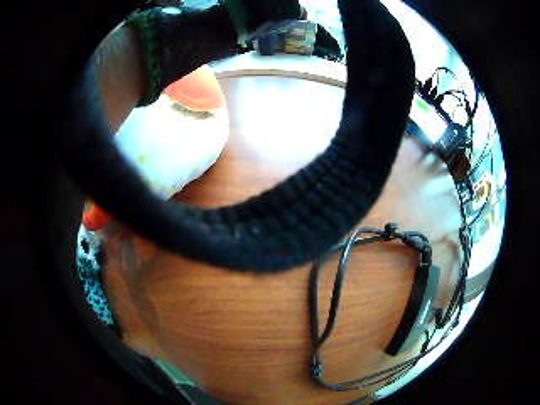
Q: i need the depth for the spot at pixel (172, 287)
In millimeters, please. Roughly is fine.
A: 60 millimetres
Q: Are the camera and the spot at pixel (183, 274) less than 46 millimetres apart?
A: no
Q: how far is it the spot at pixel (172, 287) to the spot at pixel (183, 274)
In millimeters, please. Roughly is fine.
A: 15 millimetres
